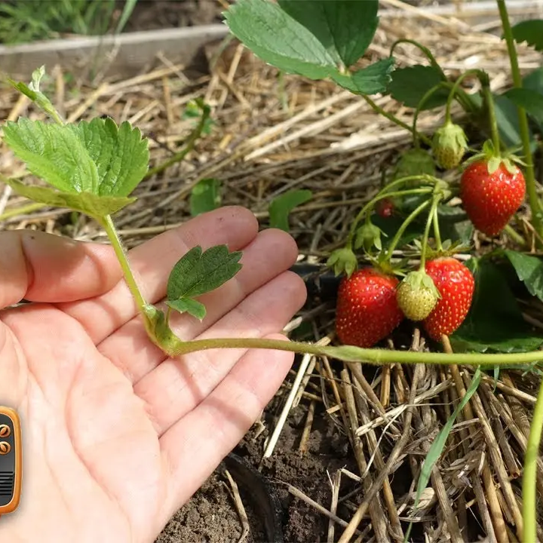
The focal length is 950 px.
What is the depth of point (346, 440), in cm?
31.6
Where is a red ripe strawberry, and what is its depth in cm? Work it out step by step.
Position in the image: (449, 296)
Endpoints: (439, 340), (454, 258)
Size in the image = sqrt((454 - 439)^2 + (340 - 258)^2) = 83 px
Real size ≈ 2.8 cm
Depth = focal length * real size / size in the image = 950 * 2.8 / 83 = 32.0 cm
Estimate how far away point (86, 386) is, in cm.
29.7
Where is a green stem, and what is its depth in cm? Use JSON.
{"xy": [409, 356], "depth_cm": 26.9}
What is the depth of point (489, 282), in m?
0.345
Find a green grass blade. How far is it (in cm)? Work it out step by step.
Position in the image: (440, 446)
Endpoints: (403, 542), (477, 370)
Size in the image = sqrt((477 - 403)^2 + (542 - 370)^2) = 187 px
Real size ≈ 5.5 cm
Depth = focal length * real size / size in the image = 950 * 5.5 / 187 = 27.9 cm
